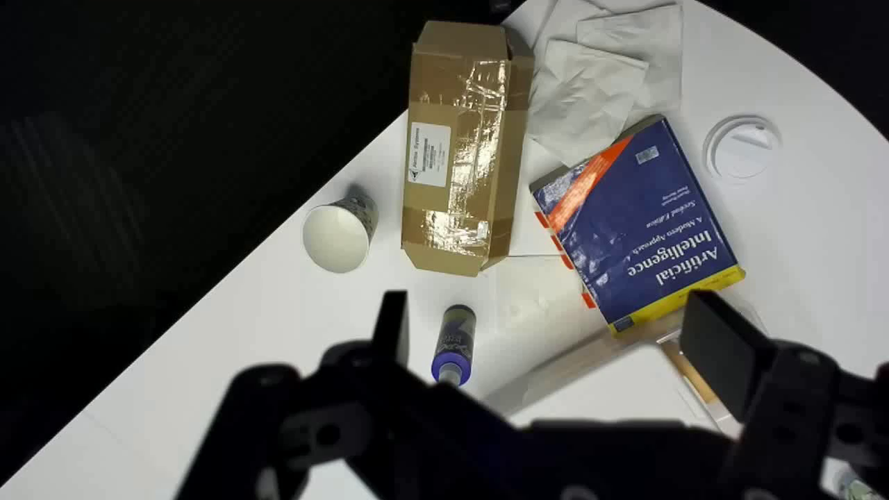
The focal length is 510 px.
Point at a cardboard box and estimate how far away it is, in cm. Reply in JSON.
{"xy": [455, 149], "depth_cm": 63.4}
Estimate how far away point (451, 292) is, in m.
0.77
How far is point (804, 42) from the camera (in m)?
1.27
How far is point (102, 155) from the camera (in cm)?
157.1
